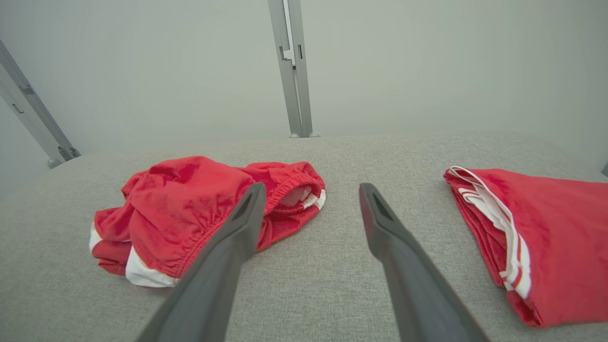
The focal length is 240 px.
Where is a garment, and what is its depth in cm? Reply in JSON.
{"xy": [150, 234], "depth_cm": 20.5}
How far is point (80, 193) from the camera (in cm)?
38.7
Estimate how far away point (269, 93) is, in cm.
72.7
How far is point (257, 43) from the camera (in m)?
0.649
